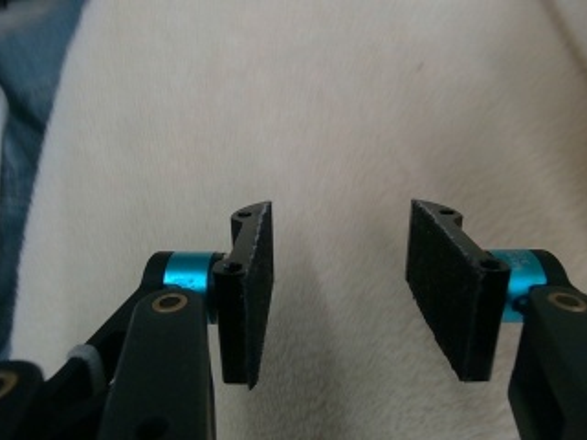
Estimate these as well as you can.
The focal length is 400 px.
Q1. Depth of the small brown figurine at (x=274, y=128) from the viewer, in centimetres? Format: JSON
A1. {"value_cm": null}

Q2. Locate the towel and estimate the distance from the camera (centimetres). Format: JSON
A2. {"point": [353, 110], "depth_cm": 15.2}

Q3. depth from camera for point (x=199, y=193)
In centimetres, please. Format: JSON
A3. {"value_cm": 14.3}

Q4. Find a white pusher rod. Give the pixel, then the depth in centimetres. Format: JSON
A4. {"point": null, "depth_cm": null}

